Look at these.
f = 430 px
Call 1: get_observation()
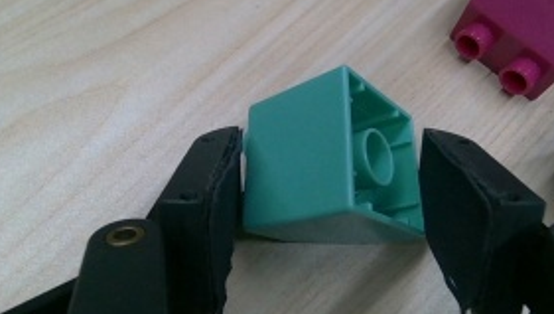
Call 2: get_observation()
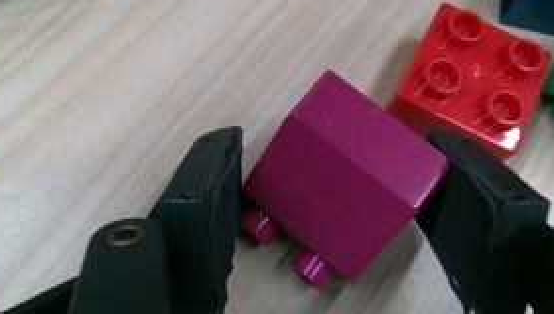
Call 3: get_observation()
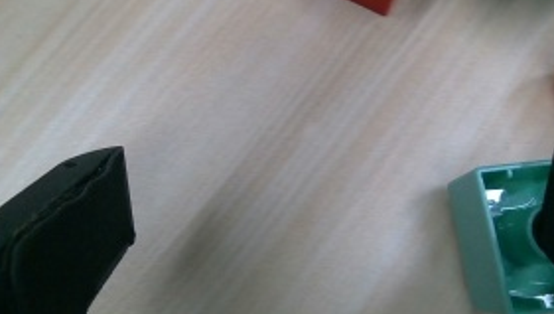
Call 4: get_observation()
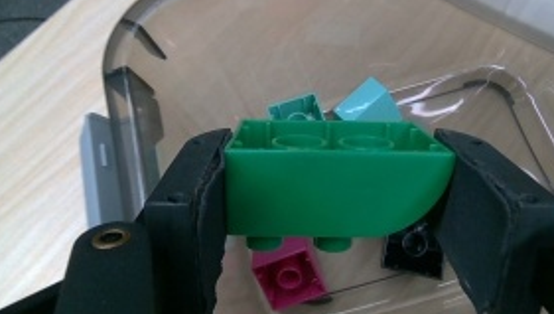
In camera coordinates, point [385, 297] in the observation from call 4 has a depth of 244 mm.
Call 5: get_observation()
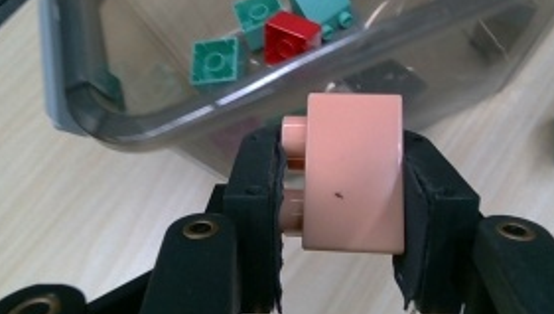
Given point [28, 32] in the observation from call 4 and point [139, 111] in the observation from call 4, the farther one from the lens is point [28, 32] in the observation from call 4.
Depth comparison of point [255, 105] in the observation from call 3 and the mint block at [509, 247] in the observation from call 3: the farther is point [255, 105] in the observation from call 3.
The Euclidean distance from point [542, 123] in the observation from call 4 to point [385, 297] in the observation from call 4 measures 148 mm.
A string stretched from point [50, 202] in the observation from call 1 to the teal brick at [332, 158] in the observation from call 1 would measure 77 mm.
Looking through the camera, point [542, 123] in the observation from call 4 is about 262 mm away.
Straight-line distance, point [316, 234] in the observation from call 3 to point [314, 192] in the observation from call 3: 11 mm.
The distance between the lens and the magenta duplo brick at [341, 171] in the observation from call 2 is 80 mm.
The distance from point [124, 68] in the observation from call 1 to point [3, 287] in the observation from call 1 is 64 mm.
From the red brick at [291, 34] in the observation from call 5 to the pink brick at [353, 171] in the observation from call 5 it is 189 mm.
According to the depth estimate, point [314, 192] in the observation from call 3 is 117 mm from the camera.
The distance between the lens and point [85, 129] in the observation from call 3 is 125 mm.
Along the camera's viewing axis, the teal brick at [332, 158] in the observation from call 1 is 76 mm out.
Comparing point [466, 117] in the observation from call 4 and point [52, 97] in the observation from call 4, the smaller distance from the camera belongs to point [466, 117] in the observation from call 4.
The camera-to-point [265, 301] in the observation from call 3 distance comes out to 111 mm.
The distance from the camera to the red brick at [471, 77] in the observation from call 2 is 103 mm.
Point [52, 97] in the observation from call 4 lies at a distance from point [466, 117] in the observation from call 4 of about 291 mm.
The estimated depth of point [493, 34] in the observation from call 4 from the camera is 285 mm.
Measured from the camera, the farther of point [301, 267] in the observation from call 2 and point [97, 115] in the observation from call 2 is point [97, 115] in the observation from call 2.
